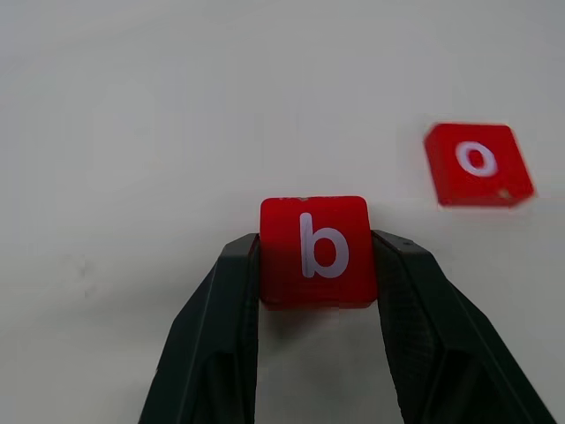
Prompt: Is the distance from the camera to the point at x=310, y=337 smaller than the distance from the camera to the point at x=438, y=322?
Response: No.

Prompt: Is the point at x=446, y=333 more than 0.1 metres from where the picture was taken?
Response: No.

Prompt: What's the distance to the point at x=307, y=267 from the camera position?
Response: Around 0.092 metres.

Prompt: Nearer to camera: the point at x=489, y=170, or the point at x=233, y=329?
Response: The point at x=233, y=329.

Prompt: Distance of the point at x=310, y=337 relative to the point at x=343, y=235?
Response: Around 0.033 metres.

Prompt: Give me the range from the camera to the point at x=343, y=235.
Response: Around 0.095 metres.

